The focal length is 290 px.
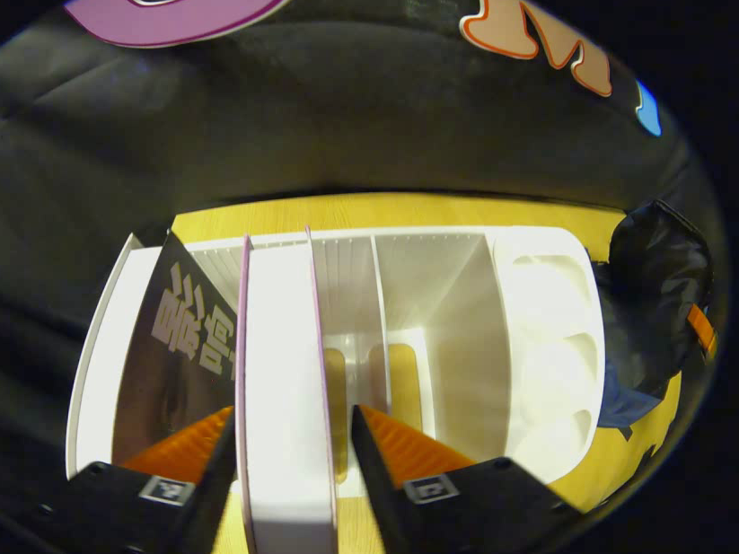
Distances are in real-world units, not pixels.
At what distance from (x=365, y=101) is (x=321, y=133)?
0.073m

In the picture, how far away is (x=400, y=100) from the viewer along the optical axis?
27.1cm

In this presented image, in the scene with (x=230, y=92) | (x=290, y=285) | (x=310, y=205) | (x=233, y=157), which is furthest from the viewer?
(x=310, y=205)

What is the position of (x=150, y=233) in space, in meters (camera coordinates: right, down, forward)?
(-0.359, -0.090, 0.374)

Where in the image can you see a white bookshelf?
(531, 322)

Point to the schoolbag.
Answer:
[656,304]

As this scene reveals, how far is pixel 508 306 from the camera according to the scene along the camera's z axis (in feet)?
0.665

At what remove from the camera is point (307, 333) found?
0.390 ft

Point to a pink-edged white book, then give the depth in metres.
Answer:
(284,394), 0.102 metres

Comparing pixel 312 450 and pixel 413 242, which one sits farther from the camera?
pixel 413 242

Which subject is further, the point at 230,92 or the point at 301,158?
the point at 301,158

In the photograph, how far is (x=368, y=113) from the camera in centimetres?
28.5

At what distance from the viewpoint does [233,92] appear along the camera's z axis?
8.77 inches

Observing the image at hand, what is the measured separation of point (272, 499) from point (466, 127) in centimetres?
43.1

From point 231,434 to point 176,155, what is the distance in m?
0.363

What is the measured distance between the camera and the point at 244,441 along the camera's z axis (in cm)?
8.7

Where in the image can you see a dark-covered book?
(171, 358)

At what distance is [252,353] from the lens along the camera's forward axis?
0.111 m

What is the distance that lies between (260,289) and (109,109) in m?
0.326

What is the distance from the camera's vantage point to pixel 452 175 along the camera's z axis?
0.402 metres

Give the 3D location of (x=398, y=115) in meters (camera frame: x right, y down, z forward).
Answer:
(0.047, -0.215, 0.292)
